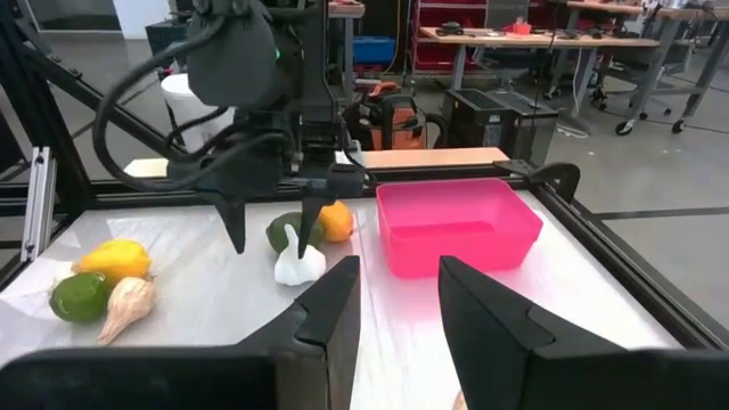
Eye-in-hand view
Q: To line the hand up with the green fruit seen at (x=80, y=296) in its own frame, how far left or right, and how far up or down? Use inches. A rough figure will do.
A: Aligning the claw with the green fruit seen at (x=80, y=296) in the tool frame takes 12 in to the left and 6 in down.
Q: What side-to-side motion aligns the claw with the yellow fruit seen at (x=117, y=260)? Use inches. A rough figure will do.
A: For the yellow fruit seen at (x=117, y=260): 11 in to the left.
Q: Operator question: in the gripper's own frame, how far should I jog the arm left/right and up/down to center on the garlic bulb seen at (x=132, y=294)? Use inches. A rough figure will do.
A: To line the gripper up with the garlic bulb seen at (x=132, y=294) in its own frame, it should move 10 in to the left and 6 in down.
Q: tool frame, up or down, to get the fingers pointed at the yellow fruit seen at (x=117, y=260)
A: To aim directly at the yellow fruit seen at (x=117, y=260), the end effector must shift, in its own frame, down.
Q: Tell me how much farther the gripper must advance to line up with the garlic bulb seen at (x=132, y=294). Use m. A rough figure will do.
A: Something like 0.21 m.
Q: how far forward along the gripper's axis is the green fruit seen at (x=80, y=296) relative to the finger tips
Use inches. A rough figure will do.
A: 8 in.
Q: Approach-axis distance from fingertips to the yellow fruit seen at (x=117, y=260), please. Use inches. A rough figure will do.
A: 10 in along the approach axis.
